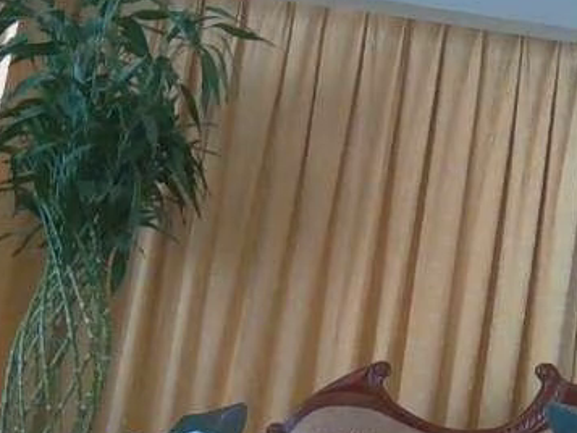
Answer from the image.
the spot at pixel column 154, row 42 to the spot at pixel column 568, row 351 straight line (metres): 2.09
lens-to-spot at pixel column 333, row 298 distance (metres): 2.64
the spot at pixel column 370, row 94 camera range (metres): 2.75
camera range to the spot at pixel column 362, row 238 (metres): 2.65
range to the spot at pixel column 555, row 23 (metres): 2.44
